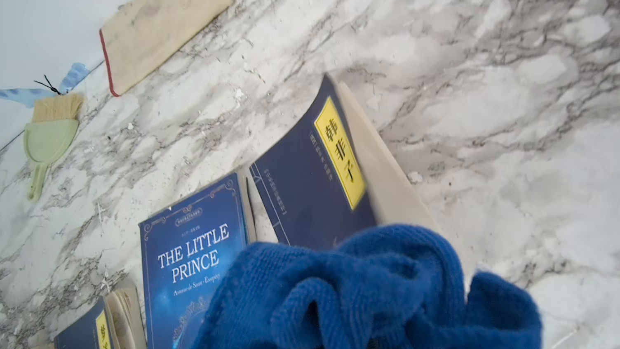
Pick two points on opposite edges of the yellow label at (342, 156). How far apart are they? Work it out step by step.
Actual span: about 8.4 cm
Edge pixels: (322, 109), (361, 198)
Span in pixels = sqrt((361 - 322)^2 + (198 - 109)^2) = 97 px
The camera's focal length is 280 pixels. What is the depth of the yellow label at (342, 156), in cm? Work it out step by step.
Depth = focal length * actual span / span in pixels = 280 * 8.4 / 97 = 24.2 cm
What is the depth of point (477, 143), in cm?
22.8
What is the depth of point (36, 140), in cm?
43.9
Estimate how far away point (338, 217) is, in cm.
23.6
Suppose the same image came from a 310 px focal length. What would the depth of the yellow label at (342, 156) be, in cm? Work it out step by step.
Depth = focal length * actual span / span in pixels = 310 * 8.4 / 97 = 26.8 cm
